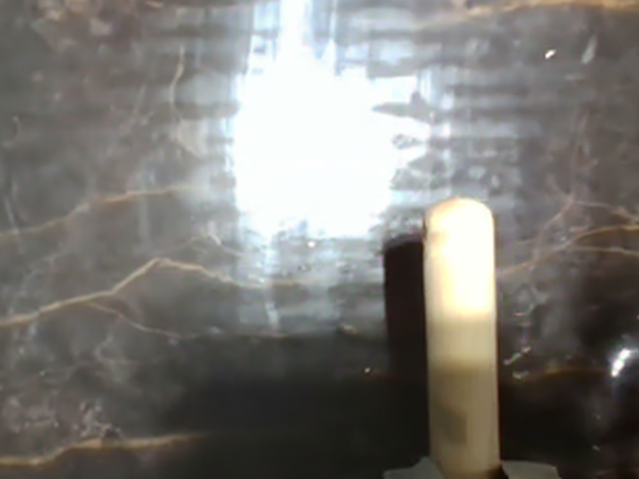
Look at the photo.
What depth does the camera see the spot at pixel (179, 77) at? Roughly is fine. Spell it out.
twenty-five centimetres
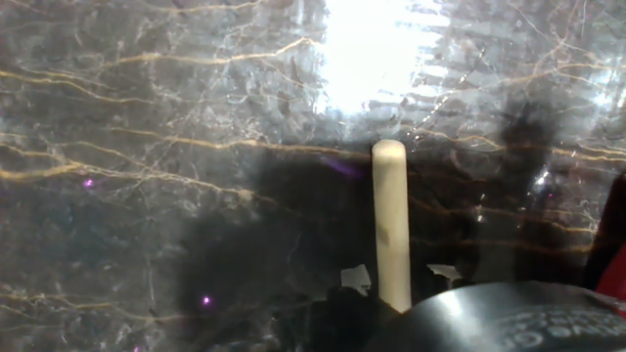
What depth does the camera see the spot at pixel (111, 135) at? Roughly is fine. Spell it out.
twenty-one centimetres
